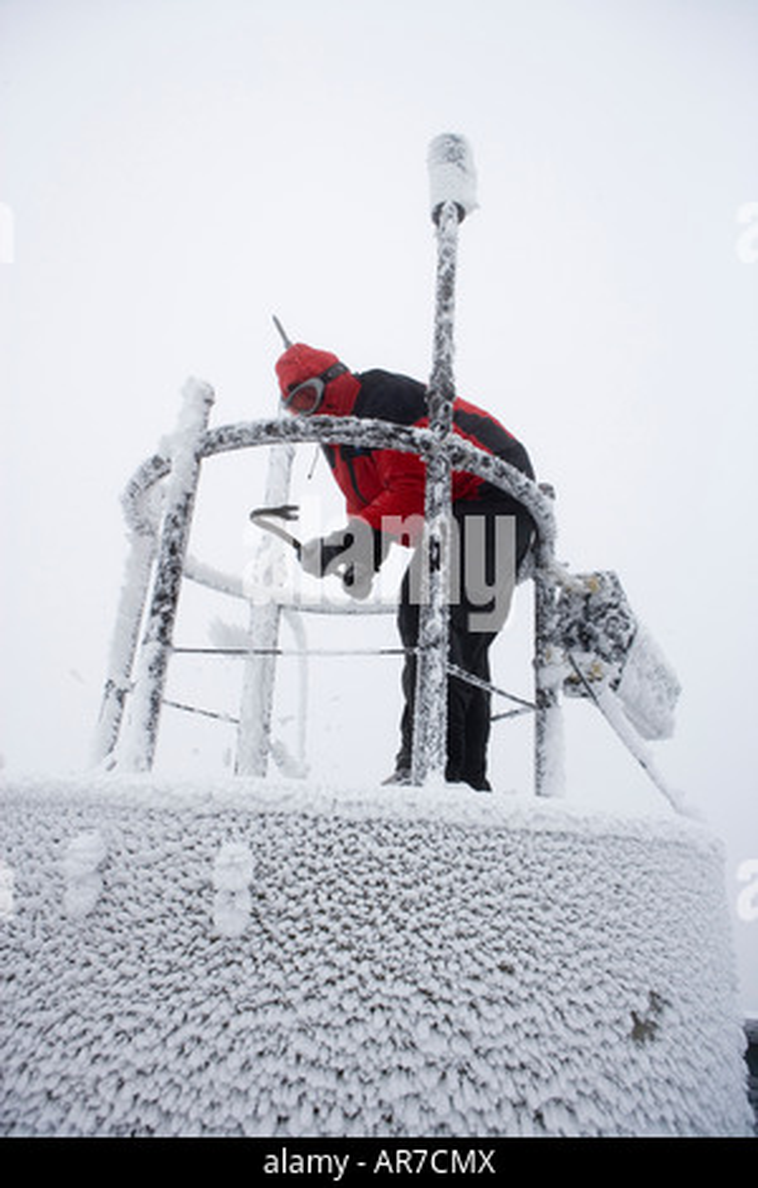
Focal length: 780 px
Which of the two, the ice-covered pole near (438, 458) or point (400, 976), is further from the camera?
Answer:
ice-covered pole near (438, 458)
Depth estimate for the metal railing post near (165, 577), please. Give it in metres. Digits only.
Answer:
2.021
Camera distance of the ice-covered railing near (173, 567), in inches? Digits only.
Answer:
80.0
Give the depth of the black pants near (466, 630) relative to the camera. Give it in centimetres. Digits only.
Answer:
293.1
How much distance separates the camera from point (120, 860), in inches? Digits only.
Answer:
62.7
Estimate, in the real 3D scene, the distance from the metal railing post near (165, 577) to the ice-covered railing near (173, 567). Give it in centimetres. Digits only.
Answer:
3.3
